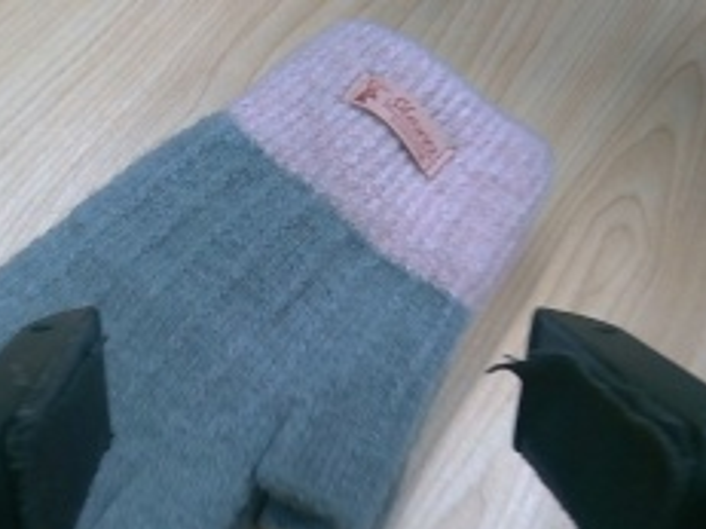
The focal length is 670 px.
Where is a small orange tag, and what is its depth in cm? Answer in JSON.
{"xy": [401, 126], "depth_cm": 16.6}
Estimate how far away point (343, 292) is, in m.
0.163
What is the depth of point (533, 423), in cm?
10.1
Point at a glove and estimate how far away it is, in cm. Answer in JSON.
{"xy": [261, 307], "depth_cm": 16.0}
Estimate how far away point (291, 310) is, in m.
0.162
